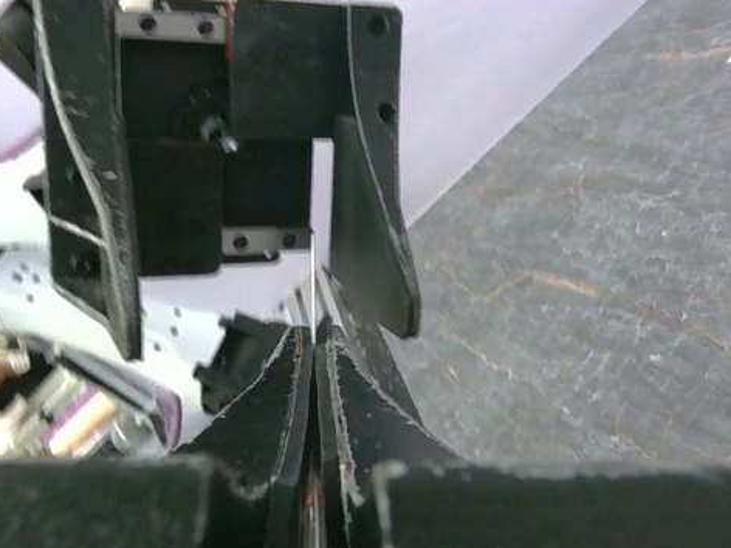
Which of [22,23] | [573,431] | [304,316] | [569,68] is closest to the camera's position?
[22,23]

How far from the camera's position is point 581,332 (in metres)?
0.486

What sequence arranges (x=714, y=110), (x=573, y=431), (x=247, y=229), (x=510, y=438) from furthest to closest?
(x=714, y=110) → (x=510, y=438) → (x=573, y=431) → (x=247, y=229)

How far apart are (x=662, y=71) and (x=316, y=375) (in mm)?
606

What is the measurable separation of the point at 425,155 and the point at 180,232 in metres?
0.610

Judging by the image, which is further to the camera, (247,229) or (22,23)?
(22,23)

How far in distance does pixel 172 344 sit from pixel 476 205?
34.8cm

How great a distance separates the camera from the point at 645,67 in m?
0.640

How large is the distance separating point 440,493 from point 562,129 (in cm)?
68.4

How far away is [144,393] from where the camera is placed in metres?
0.832

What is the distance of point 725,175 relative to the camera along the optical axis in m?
0.485

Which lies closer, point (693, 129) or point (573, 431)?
point (573, 431)

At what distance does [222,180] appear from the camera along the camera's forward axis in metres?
0.240

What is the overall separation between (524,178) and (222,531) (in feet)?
2.147

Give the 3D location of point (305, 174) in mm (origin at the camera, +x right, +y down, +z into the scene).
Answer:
(-24, -39, 262)

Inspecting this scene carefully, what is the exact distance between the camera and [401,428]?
8.8 cm

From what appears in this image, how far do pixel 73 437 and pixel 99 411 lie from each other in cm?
9.1

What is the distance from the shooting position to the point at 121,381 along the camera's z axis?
0.811m

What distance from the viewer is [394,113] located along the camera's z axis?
0.752ft

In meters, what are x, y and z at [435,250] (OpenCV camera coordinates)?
(0.071, -0.025, 0.696)

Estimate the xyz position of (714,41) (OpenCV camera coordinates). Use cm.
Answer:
(30.2, -20.2, 59.3)

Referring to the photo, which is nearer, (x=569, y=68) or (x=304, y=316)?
(x=569, y=68)

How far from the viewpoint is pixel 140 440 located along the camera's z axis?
869mm
